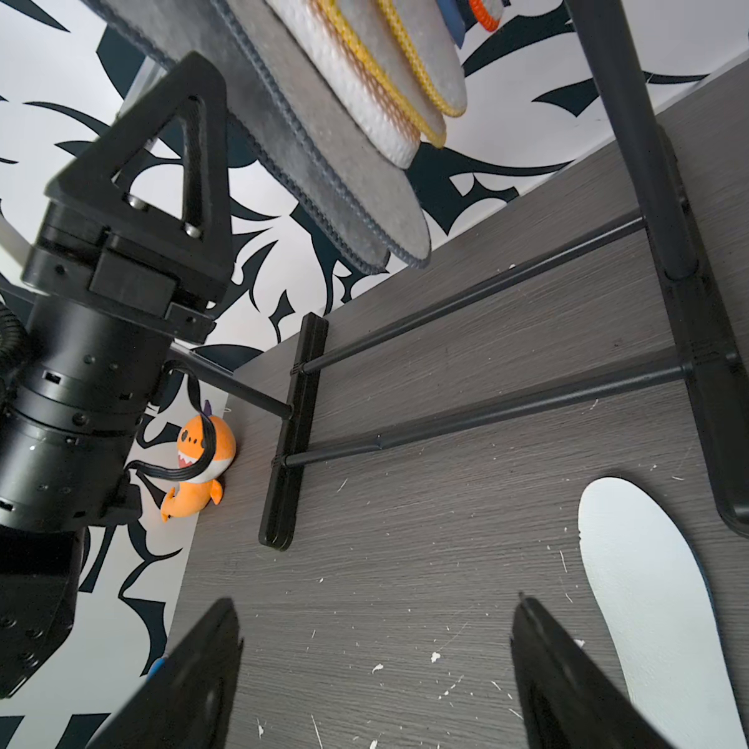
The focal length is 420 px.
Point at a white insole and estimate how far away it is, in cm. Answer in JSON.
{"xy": [639, 560], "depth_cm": 31.4}
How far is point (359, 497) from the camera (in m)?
0.557
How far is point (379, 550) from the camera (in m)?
0.500
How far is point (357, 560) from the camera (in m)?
0.519
